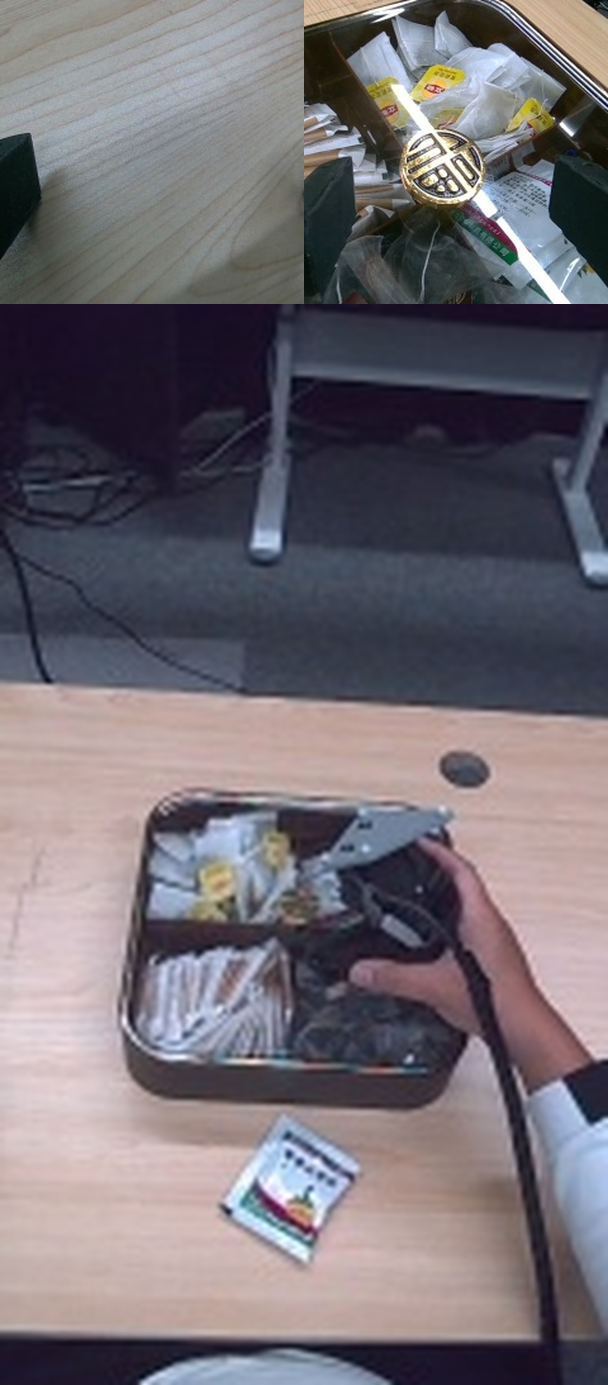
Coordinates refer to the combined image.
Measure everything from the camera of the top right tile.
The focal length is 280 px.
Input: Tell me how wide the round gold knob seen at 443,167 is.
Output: around 3 cm
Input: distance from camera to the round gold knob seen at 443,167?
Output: around 10 cm
